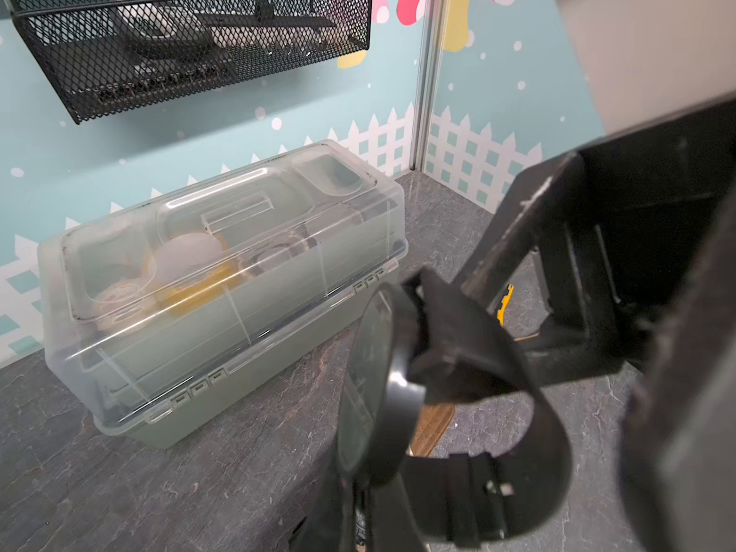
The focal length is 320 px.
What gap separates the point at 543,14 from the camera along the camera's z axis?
21.32 inches

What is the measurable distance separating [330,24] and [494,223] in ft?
1.430

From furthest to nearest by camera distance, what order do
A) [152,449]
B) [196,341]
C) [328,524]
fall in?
[152,449], [196,341], [328,524]

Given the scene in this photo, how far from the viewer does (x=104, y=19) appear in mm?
273

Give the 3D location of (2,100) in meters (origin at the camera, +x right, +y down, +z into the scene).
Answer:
(-0.437, -0.196, 0.359)

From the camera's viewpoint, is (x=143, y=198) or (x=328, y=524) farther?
(x=143, y=198)

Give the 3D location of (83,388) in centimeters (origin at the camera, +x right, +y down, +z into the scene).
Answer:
(-24.8, 9.2, 27.0)

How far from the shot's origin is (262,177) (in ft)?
1.424

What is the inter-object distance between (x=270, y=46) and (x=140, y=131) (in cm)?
25.6

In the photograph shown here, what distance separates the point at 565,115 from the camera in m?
0.583

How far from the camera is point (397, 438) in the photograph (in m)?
0.067

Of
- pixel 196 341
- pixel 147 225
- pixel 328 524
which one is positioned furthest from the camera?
pixel 147 225

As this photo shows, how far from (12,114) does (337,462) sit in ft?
1.866

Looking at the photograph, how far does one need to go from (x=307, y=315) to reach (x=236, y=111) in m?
0.376

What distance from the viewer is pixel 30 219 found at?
0.434 meters

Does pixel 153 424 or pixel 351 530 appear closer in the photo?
pixel 351 530

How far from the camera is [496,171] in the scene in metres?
0.742

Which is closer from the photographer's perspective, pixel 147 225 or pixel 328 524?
pixel 328 524

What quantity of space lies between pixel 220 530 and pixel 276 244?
0.302 meters

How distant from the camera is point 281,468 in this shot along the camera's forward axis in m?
0.392

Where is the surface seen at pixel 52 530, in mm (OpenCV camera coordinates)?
(-351, 264, 350)

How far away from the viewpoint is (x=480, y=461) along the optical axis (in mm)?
98

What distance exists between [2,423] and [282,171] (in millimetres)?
497
